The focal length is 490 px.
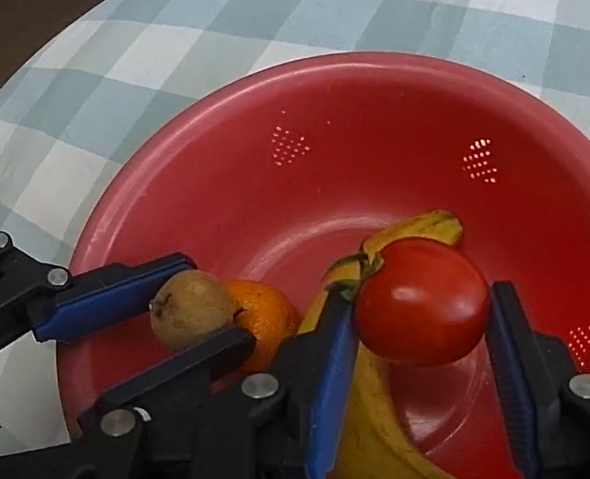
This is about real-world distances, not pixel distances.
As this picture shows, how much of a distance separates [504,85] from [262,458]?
14.5 centimetres

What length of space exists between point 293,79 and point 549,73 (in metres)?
0.14

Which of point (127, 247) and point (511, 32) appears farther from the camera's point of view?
point (511, 32)

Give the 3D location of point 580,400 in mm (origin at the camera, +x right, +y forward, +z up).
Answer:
(44, 66, -28)

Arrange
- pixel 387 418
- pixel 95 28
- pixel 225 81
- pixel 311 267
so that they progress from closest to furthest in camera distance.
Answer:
pixel 387 418 → pixel 311 267 → pixel 225 81 → pixel 95 28

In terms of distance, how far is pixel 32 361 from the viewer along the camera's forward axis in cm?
22.4

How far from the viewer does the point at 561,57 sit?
21.4 centimetres

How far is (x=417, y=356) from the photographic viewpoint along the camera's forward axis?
108mm

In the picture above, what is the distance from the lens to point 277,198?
20.4 cm

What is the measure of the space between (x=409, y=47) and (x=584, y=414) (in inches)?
8.95

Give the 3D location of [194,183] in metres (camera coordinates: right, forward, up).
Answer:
(-0.041, 0.193, 0.021)

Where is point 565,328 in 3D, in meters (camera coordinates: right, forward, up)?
(0.086, 0.139, -0.032)

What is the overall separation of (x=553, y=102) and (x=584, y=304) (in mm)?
119

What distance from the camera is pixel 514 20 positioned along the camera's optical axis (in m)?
0.23

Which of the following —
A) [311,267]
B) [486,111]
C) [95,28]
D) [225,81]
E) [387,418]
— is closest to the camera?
[387,418]

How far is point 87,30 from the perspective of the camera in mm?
334

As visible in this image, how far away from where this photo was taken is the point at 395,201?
0.20 meters

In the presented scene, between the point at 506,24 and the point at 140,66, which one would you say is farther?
the point at 140,66

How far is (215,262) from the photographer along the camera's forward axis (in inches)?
7.95

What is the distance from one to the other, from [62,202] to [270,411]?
0.23m

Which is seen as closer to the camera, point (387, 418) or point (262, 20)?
point (387, 418)

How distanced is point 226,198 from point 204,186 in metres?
0.01

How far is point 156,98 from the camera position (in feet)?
0.91
